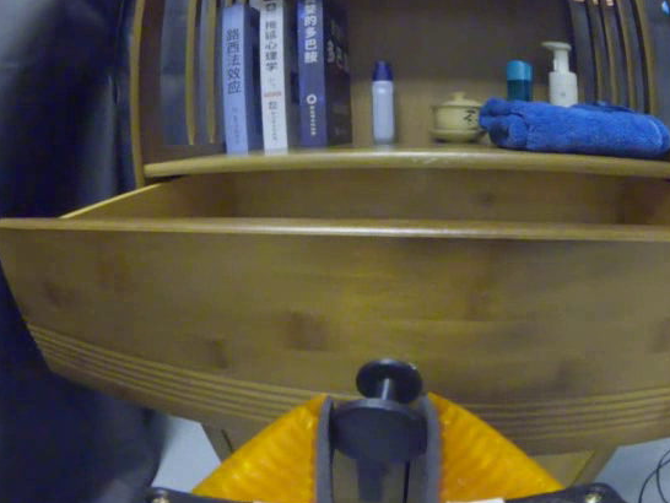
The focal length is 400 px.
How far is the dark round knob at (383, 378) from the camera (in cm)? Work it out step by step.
True size ≈ 2.5 cm
Opposite edges: (357, 375), (422, 384)
Apparent size = √((422 - 357)² + (384 - 375)²) = 66 px
Depth = focal length · true size / apparent size = 400 · 2.5 / 66 = 15.2 cm
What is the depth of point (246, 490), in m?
0.079
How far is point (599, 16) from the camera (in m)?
0.416
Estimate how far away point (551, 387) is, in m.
0.145
